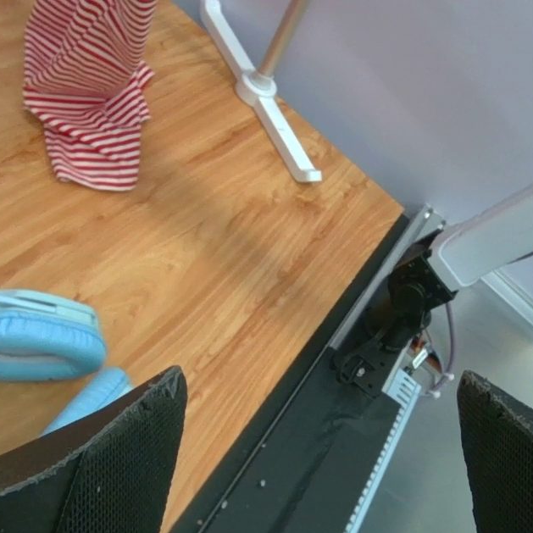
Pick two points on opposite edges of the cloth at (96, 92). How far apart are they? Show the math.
Physical size ≈ 13.3 cm
Endpoints: (23, 87), (143, 96)
Apparent size = √((143 - 23)² + (96 - 87)²) = 120 px
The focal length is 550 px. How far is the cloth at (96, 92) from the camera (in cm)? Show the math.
Distance = focal length · physical size / apparent size = 550 · 13.3 / 120 = 61.0 cm
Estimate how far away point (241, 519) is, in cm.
50.2
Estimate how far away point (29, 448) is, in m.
0.088
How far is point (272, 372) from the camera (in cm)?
60.4
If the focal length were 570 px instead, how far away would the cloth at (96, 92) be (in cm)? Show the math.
Distance = focal length · physical size / apparent size = 570 · 13.3 / 120 = 63.2 cm
